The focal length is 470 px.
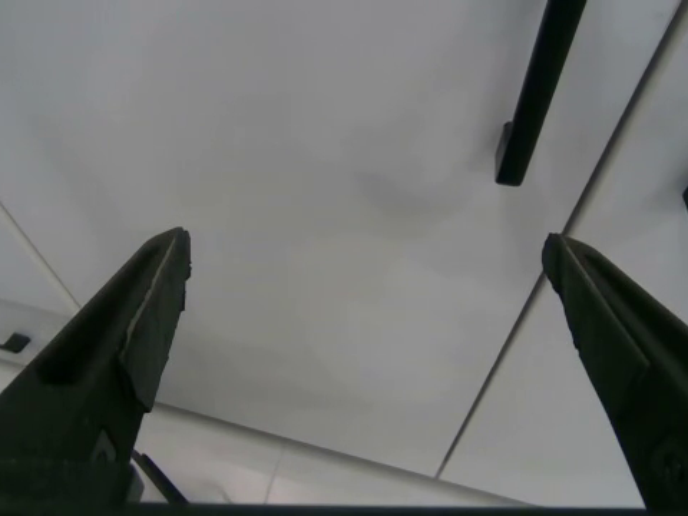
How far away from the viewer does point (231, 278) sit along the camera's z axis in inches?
13.95

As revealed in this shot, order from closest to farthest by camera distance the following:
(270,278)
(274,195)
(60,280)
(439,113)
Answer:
(439,113) < (274,195) < (270,278) < (60,280)

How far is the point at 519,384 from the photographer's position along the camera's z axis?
0.369m

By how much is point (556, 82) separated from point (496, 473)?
1.493 ft

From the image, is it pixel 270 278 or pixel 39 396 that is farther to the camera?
pixel 270 278

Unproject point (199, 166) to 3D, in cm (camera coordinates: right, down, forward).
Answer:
(-8.4, -5.3, 27.1)

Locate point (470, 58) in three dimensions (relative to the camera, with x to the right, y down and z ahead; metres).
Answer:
(0.051, -0.081, 0.191)

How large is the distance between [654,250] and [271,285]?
0.786ft

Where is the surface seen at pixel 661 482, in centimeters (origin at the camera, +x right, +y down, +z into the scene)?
(5.6, 3.9, 8.3)

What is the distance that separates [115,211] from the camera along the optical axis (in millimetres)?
323

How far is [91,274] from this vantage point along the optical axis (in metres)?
0.400

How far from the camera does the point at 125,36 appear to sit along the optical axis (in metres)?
0.215

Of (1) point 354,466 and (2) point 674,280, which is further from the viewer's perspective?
(1) point 354,466

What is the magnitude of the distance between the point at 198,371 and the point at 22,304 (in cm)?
20.0

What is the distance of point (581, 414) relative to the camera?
0.379m

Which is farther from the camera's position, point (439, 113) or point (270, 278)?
point (270, 278)

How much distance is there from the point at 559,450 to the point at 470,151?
1.109ft

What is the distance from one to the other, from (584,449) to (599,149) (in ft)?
1.053

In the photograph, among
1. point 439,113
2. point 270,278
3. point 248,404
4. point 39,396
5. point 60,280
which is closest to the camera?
point 39,396

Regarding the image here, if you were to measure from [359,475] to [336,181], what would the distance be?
0.510 m

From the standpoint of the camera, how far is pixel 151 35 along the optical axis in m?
0.212

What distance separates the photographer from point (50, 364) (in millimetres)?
77

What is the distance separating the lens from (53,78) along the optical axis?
0.244m
